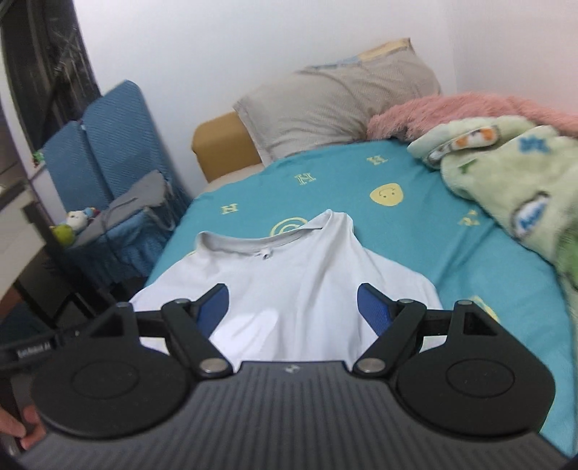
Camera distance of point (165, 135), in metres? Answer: ~1.041 m
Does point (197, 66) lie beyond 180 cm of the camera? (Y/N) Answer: N
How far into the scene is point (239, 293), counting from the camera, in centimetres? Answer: ~38.3 cm
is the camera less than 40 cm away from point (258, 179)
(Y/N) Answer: N
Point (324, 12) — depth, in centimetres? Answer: ~76.1 cm
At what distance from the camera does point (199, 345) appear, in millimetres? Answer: ~63 mm
